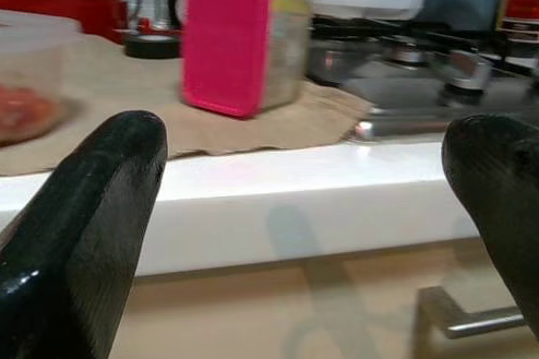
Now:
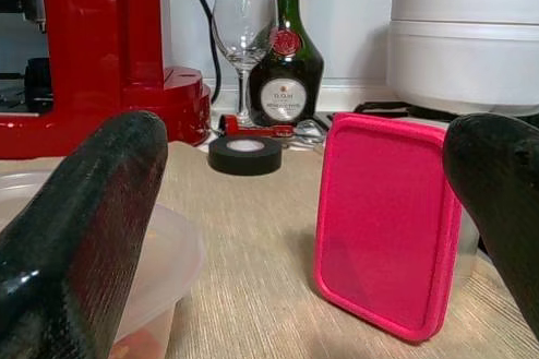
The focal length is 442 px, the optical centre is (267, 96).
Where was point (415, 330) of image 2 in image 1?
[241, 108]
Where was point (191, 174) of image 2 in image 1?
[106, 57]
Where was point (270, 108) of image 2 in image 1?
[183, 17]
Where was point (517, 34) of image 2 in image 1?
out of view
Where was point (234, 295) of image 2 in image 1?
[121, 104]
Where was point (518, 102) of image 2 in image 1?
[386, 5]
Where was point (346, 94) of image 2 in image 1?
hidden
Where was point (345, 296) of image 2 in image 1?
[201, 98]
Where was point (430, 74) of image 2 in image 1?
out of view
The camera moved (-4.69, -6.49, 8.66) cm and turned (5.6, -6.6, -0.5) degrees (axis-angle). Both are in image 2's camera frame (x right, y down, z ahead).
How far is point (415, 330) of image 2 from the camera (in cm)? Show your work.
Match in image 1: (241, 108)
Lens distortion: small
Without the rotation = (241, 108) rotated by (-5.6, 6.6, 0.5) degrees = (292, 152)
Shift in y = 152 - 330 = -178 px
Pixels from centre = 152 - 96 = 56 px
Depth = (focal length * move down - pixels from centre * move ahead) / shift = (442 * (-6.49) - 56 * 8.66) / (-178) = (-2868.58 - 484.96) / (-178) = -3353.54 / (-178) = 18.8 cm
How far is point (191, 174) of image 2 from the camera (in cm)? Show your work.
Match in image 1: (106, 57)
Lens distortion: small
Without the rotation = (106, 57) rotated by (-5.6, 6.6, 0.5) degrees = (162, 100)
Shift in y = 100 - 174 = -74 px
Pixels from centre = 100 - 96 = 4 px
Depth = (focal length * move down - pixels from centre * move ahead) / shift = (442 * (-6.49) - 4 * 8.66) / (-74) = (-2868.58 - 34.64) / (-74) = -2903.22 / (-74) = 39.2 cm
